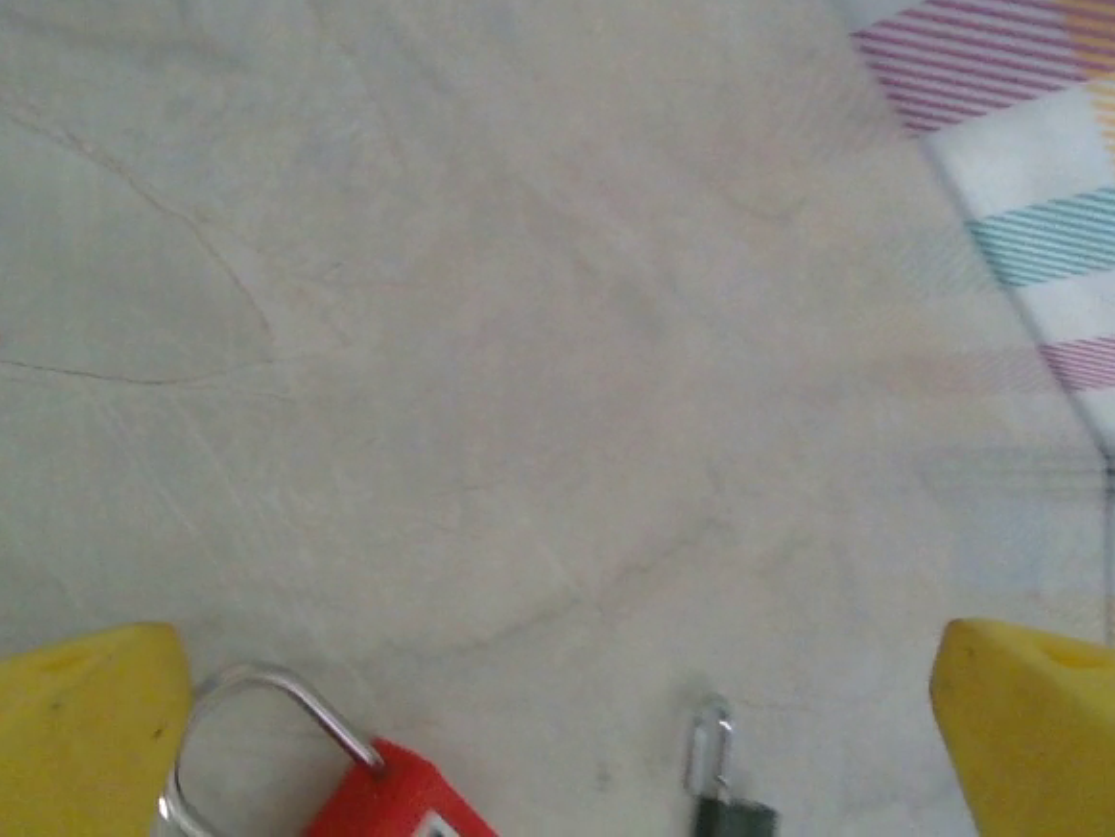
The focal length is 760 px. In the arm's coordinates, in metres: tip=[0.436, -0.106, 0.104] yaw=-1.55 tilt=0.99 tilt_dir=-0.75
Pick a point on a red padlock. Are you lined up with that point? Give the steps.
Red padlock: pixel (396, 797)
Spot straight below the gripper: (260, 614)
Error right in the picture ≈ 0.020 m
Error up in the picture ≈ -0.034 m
Picture right, in the arm's axes = (cos(yaw), sin(yaw)) = (cos(-1.55), sin(-1.55)) = (0.021, -1.000)
Picture up, in the arm's axes = (-sin(yaw), cos(yaw)) = (1.000, 0.021)
Move = error right × picture right + error up × picture up = 0.020 × (0.021, -1.000) + (-0.034) × (1.000, 0.021) = (-0.034, -0.021) m
Goal = tip + move = (0.436, -0.106) + (-0.034, -0.021) = (0.402, -0.127) m
Distance to move = √((-0.034)² + (-0.021)²) = 0.040 m
Lined up (within 0.02 m)? 0.040 ≥ 0.02, so no
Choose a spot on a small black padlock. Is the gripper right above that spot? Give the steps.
Small black padlock: pixel (707, 751)
Spot straight below the gripper: (260, 614)
Error right in the picture ≈ 0.150 m
Error up in the picture ≈ -0.055 m
Picture right, in the arm's axes = (cos(yaw), sin(yaw)) = (cos(-1.55), sin(-1.55)) = (0.021, -1.000)
Picture up, in the arm's axes = (-sin(yaw), cos(yaw)) = (1.000, 0.021)
Move = error right × picture right + error up × picture up = 0.150 × (0.021, -1.000) + (-0.055) × (1.000, 0.021) = (-0.052, -0.151) m
Goal = tip + move = (0.436, -0.106) + (-0.052, -0.151) = (0.384, -0.257) m
Distance to move = √((-0.052)² + (-0.151)²) = 0.160 m
Lined up (within 0.02 m)? 0.160 ≥ 0.02, so no
